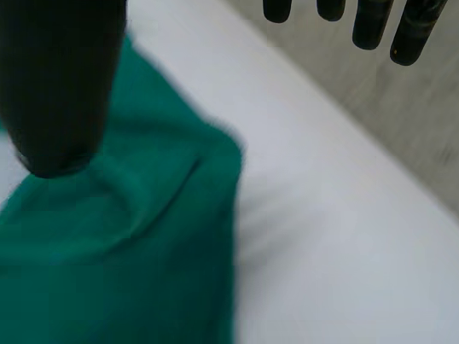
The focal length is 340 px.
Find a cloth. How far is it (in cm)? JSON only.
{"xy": [114, 253], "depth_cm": 24.5}
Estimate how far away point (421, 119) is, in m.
0.617
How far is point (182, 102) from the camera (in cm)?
41.8
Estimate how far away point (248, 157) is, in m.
0.413
